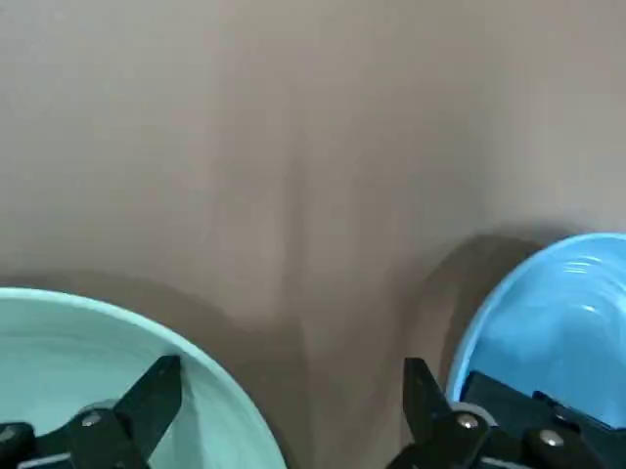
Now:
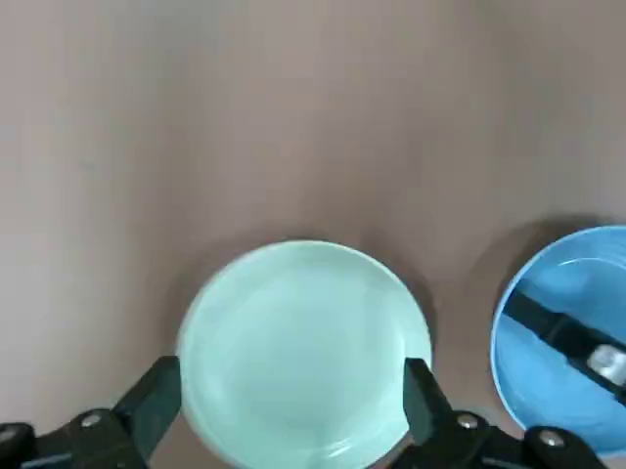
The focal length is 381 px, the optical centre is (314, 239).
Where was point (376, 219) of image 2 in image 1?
[161, 219]
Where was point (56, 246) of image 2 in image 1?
out of view
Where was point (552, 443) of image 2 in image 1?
on the gripper
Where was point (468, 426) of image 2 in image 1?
on the gripper
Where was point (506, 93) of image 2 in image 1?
[389, 0]
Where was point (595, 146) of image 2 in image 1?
[523, 96]
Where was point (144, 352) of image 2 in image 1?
out of view
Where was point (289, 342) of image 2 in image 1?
out of view
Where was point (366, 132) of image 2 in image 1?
[129, 41]
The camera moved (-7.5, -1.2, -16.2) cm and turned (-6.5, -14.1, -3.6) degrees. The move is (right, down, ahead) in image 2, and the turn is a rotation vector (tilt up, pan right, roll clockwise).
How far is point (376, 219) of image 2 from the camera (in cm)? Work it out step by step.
In image 1: (161, 219)
Lens distortion: small
Corrected for the turn = (161, 219) rotated by (6.5, 14.1, 3.6) degrees = (263, 171)
Disparity in x = 263 - 376 = -113 px
Pixels from centre = 263 - 314 = -51 px
Depth = (focal length · move right - pixels from centre · move ahead) / disparity = (381 · (-7.5) - (-51) · (-16.2)) / (-113) = (-2857.5 - 826.2) / (-113) = -3683.7 / (-113) = 32.6 cm
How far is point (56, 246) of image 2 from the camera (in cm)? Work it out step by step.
In image 1: out of view, so can't triangulate
Depth ≈ 31.2 cm
